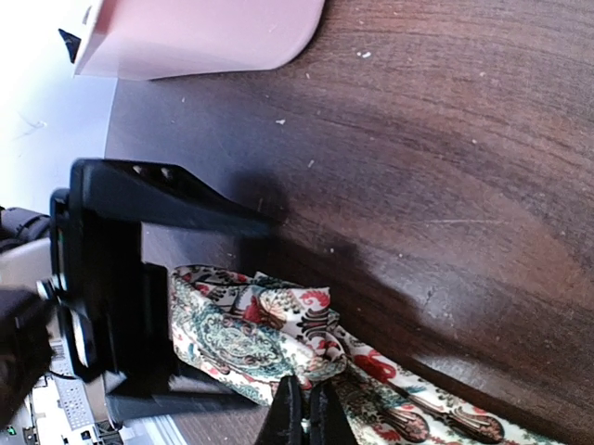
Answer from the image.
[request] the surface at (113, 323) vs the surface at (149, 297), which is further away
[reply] surface at (149, 297)
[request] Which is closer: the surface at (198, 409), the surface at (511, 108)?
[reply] surface at (511, 108)
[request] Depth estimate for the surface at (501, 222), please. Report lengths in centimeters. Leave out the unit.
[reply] 7.0
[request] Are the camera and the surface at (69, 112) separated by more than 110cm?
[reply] No
